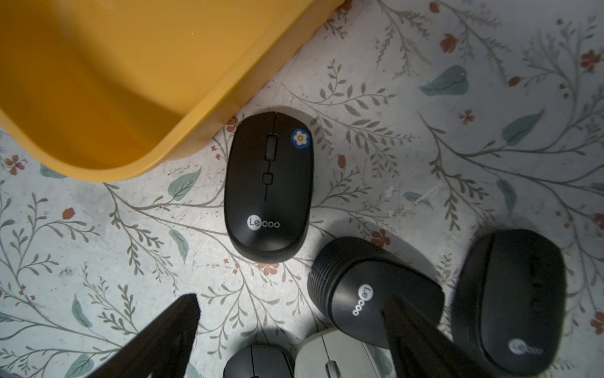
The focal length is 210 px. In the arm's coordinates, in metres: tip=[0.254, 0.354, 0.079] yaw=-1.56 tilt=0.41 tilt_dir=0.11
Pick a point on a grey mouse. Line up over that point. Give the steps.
Grey mouse: at (263, 360)
Spot straight below the gripper: (298, 249)
Gap right in the picture ≈ -0.025 m
Gap up in the picture ≈ -0.074 m
Picture right, in the arm's axes = (cos(yaw), sin(yaw)) = (cos(-1.56), sin(-1.56)) = (0.011, -1.000)
Picture up, in the arm's axes = (-sin(yaw), cos(yaw)) = (1.000, 0.011)
Move = gap right × picture right + gap up × picture up = -0.025 × (0.011, -1.000) + (-0.074) × (1.000, 0.011) = (-0.074, 0.024) m
Target = tip + move = (0.254, 0.354) + (-0.074, 0.024) = (0.180, 0.378) m
Distance to move = √((-0.074)² + 0.024²) = 0.078 m
Lined up already (within 0.02 m)? 0.078 ≥ 0.02, so no
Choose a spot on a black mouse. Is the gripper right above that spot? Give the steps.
Black mouse: at (271, 166)
Spot straight below the gripper: (298, 249)
Gap right in the picture ≈ -0.017 m
Gap up in the picture ≈ 0.059 m
Picture right, in the arm's axes = (cos(yaw), sin(yaw)) = (cos(-1.56), sin(-1.56)) = (0.011, -1.000)
Picture up, in the arm's axes = (-sin(yaw), cos(yaw)) = (1.000, 0.011)
Move = gap right × picture right + gap up × picture up = -0.017 × (0.011, -1.000) + 0.059 × (1.000, 0.011) = (0.059, 0.018) m
Target = tip + move = (0.254, 0.354) + (0.059, 0.018) = (0.313, 0.372) m
Distance to move = √(0.059² + 0.018²) = 0.062 m
Lined up (within 0.02 m)? 0.062 ≥ 0.02, so no
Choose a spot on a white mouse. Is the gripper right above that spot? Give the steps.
White mouse: at (332, 355)
Spot straight below the gripper: (298, 249)
Gap right in the picture ≈ 0.026 m
Gap up in the picture ≈ -0.068 m
Picture right, in the arm's axes = (cos(yaw), sin(yaw)) = (cos(-1.56), sin(-1.56)) = (0.011, -1.000)
Picture up, in the arm's axes = (-sin(yaw), cos(yaw)) = (1.000, 0.011)
Move = gap right × picture right + gap up × picture up = 0.026 × (0.011, -1.000) + (-0.068) × (1.000, 0.011) = (-0.068, -0.027) m
Target = tip + move = (0.254, 0.354) + (-0.068, -0.027) = (0.186, 0.327) m
Distance to move = √((-0.068)² + (-0.027)²) = 0.073 m
Lined up (within 0.02 m)? 0.073 ≥ 0.02, so no
